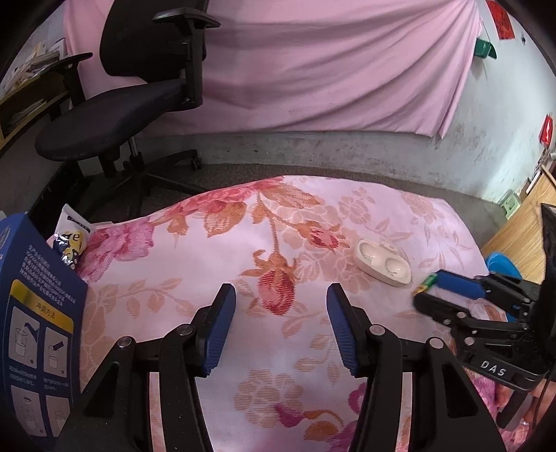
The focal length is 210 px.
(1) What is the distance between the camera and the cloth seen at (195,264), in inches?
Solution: ~5.3 inches
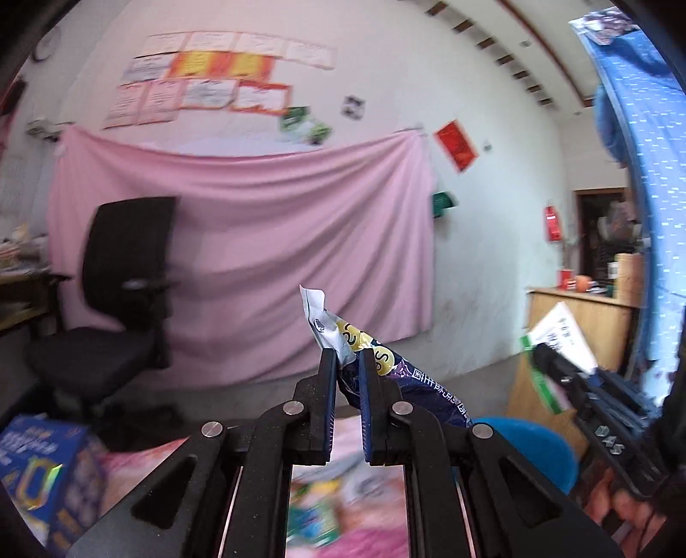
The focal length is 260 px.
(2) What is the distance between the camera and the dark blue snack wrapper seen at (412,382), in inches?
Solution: ~4.9 inches
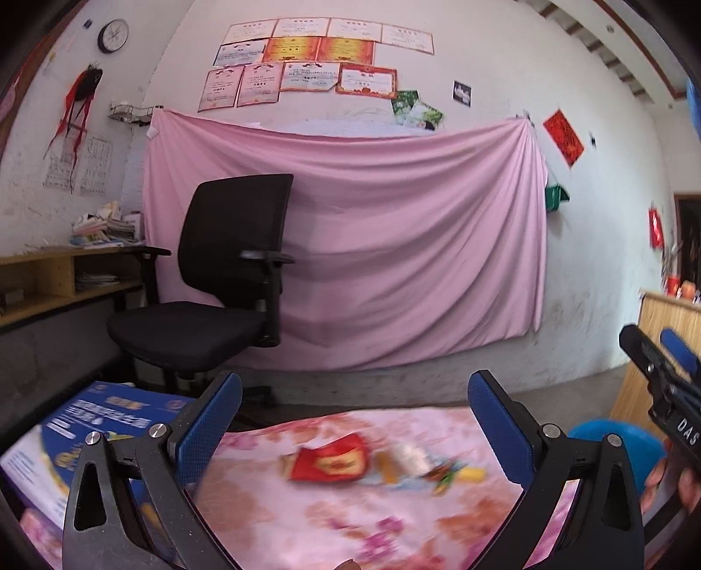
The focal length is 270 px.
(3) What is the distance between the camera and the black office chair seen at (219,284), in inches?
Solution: ~34.9 inches
